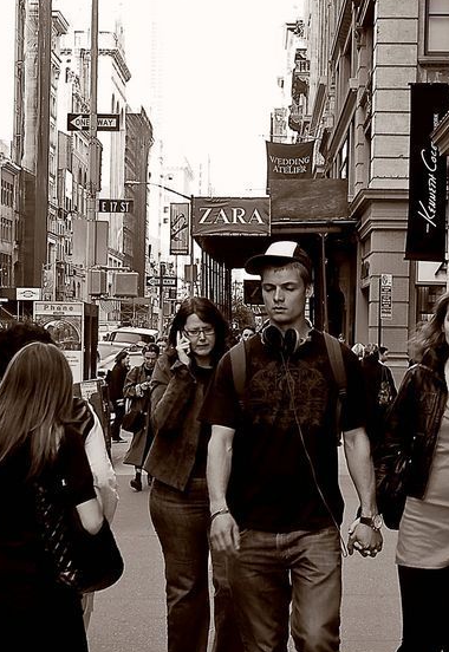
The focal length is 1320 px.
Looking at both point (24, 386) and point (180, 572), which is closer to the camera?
point (24, 386)

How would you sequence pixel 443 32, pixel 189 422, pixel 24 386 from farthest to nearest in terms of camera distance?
pixel 443 32 → pixel 189 422 → pixel 24 386

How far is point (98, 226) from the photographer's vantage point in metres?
24.6

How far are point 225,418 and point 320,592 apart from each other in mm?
804

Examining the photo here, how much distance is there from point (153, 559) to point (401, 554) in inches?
249

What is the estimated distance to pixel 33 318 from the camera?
2334 cm

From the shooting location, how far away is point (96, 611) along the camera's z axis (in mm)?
9272

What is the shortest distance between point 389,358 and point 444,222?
8002 millimetres

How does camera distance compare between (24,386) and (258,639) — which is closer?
(24,386)

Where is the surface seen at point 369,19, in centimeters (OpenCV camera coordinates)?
(374, -790, 3458)

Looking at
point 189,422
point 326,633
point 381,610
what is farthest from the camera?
point 381,610

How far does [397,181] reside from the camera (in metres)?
31.1

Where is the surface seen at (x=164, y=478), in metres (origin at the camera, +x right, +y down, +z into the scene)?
(-0.30, 0.78, 6.66)

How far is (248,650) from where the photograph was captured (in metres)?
5.43

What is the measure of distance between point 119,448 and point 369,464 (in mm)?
19994

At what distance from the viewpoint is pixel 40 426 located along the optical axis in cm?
439

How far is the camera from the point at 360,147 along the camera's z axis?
3540 cm

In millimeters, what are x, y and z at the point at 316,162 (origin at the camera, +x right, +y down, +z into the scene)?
(4453, -7940, 64697)

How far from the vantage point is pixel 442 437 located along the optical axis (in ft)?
17.8

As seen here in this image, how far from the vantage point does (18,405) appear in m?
4.41

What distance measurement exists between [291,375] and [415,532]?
33.3 inches

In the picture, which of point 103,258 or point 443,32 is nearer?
point 103,258

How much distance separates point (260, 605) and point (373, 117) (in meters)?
27.2
